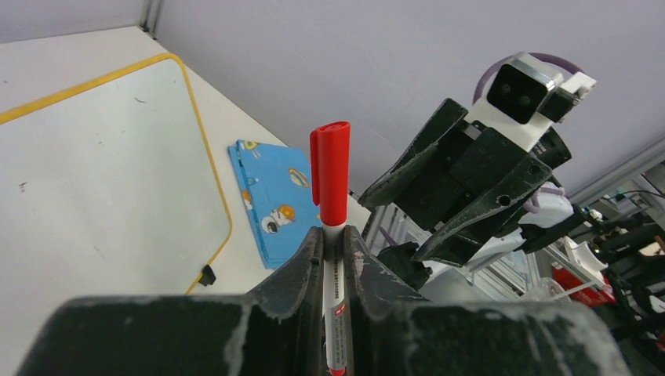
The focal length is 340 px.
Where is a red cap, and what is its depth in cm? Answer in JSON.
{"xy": [331, 136], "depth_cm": 11.7}
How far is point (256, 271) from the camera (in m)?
0.554
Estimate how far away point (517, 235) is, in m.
0.573
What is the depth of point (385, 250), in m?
0.564
